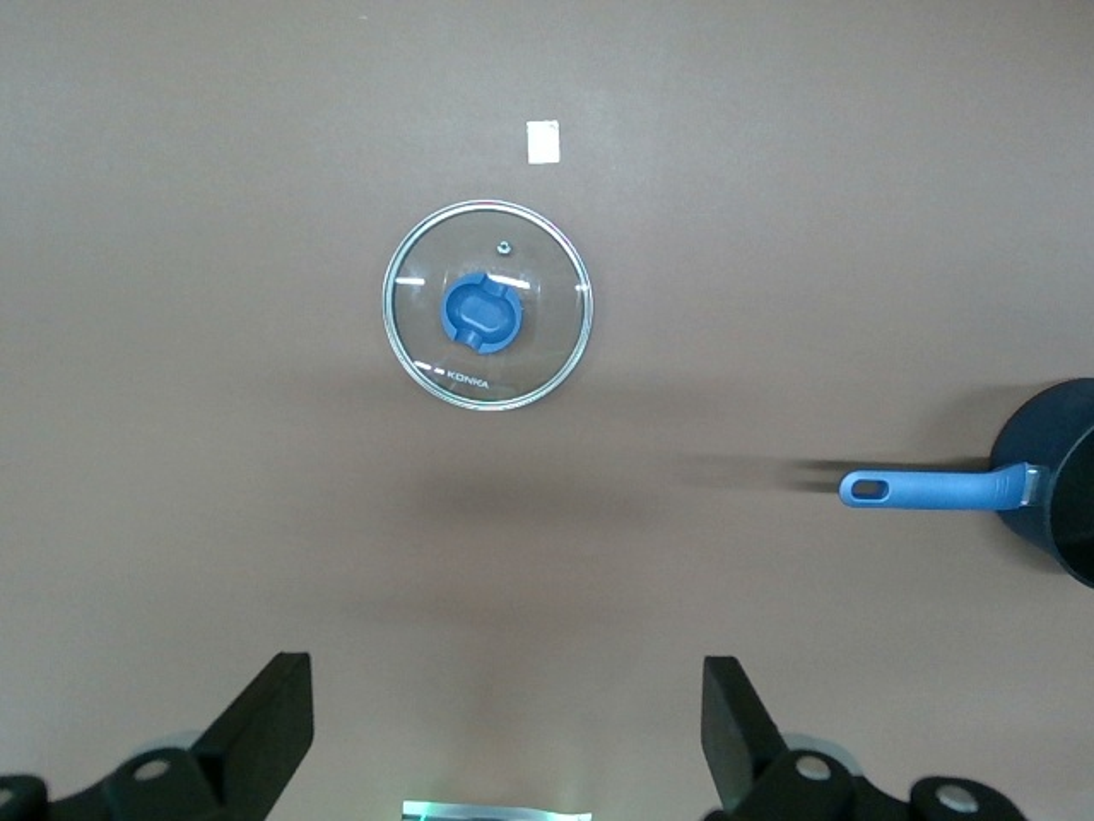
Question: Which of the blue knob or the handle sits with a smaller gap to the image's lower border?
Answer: The handle.

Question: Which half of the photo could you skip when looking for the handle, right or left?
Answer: Left.

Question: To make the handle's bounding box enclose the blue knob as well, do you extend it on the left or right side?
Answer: Left.

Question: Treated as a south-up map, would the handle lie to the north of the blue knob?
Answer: Yes.

